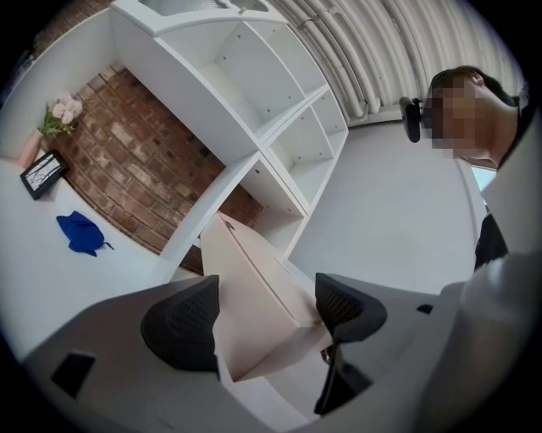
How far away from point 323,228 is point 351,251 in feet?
0.68

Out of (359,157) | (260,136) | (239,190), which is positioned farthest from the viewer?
(359,157)

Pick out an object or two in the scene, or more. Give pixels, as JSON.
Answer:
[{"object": "white shelf", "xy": [197, 85]}]

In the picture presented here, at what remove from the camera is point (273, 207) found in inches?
19.77

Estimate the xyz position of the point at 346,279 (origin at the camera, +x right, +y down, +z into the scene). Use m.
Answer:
(0.047, 0.040, 0.068)

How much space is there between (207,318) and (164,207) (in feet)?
1.60

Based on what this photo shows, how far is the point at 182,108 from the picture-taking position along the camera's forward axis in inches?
10.22

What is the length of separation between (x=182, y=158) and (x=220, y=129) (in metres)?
0.24

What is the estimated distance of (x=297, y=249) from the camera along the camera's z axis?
74.2cm

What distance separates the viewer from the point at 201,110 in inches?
9.43

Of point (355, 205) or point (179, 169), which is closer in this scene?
point (179, 169)

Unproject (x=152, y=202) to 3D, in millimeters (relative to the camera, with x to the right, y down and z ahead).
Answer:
(-425, -46, 363)

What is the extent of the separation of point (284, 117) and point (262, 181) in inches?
7.58

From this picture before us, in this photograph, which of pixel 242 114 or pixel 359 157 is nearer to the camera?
pixel 242 114

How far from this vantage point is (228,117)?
227 mm

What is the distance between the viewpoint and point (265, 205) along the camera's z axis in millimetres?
536

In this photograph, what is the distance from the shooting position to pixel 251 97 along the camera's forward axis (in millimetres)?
439

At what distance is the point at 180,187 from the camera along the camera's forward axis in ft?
1.38
